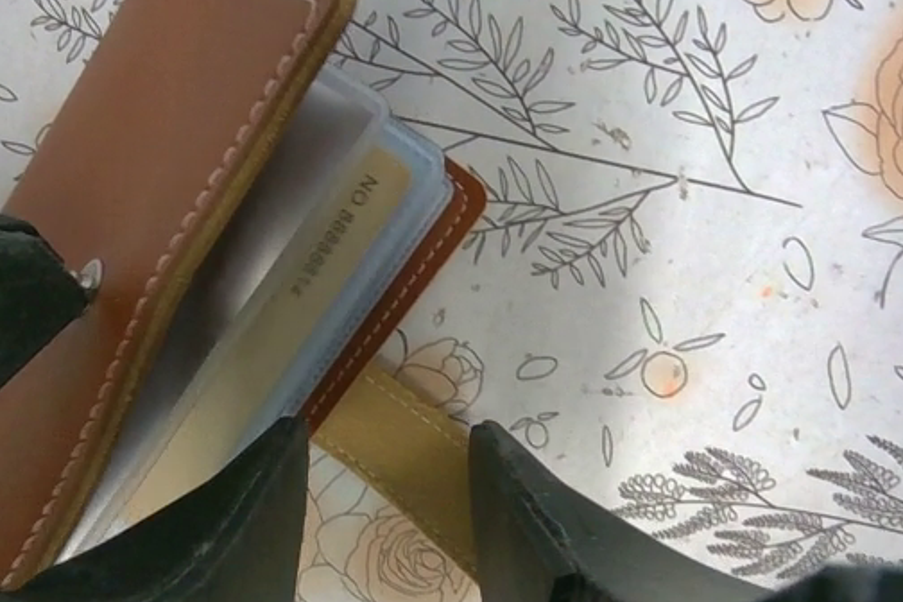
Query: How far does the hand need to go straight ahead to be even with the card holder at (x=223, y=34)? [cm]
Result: 1.5 centimeters
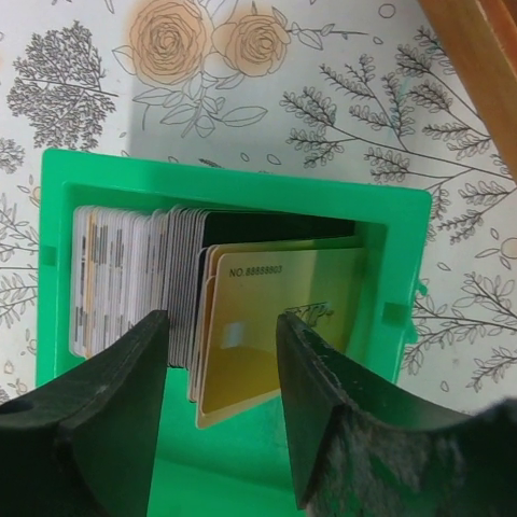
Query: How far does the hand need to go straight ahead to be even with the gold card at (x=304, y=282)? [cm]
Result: 2.2 centimeters
